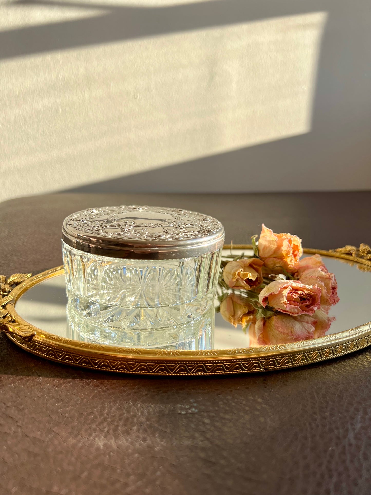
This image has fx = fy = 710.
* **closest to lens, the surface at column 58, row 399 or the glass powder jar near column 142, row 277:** the surface at column 58, row 399
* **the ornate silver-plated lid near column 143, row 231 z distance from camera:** 18.1 inches
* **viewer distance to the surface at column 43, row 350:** 16.8 inches
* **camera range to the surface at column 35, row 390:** 15.5 inches
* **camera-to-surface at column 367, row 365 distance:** 16.9 inches
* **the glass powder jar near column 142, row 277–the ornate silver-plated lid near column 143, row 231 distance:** 1.2 inches
